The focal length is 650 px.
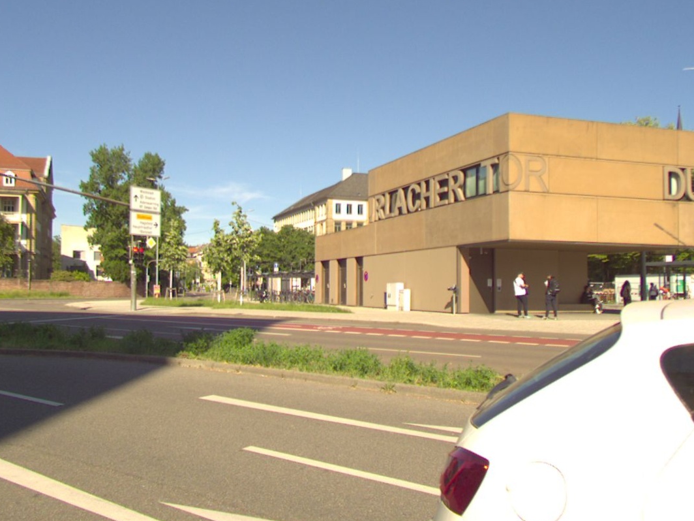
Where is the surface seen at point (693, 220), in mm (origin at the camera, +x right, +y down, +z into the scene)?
(14103, -1592, 28142)

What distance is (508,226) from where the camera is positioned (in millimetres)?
24906

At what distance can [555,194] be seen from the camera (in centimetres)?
2564

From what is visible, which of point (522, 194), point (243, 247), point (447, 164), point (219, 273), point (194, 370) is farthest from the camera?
point (219, 273)

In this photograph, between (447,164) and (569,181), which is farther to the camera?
(447,164)

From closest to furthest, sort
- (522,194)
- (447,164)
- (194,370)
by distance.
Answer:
(194,370)
(522,194)
(447,164)

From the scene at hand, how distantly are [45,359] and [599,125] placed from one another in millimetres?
22691

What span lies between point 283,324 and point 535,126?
12.1 meters

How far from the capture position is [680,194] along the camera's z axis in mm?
27999

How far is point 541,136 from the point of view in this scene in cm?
2555

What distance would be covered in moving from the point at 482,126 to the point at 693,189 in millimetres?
9283

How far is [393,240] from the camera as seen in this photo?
3367 cm

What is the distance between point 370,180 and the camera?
36.5 m

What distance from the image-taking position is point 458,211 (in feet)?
91.9

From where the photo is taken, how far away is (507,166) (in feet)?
82.0

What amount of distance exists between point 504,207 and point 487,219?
46.0 inches

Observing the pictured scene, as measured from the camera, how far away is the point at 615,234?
2669cm

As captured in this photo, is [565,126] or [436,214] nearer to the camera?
[565,126]

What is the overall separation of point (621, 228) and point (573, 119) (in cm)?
463

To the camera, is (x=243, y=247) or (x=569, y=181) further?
(x=243, y=247)

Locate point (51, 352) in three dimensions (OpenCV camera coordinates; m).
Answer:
(-5.47, 1.65, 11.60)

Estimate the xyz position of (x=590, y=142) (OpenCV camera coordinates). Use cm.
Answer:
(940, -446, 2638)

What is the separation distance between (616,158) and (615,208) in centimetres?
192
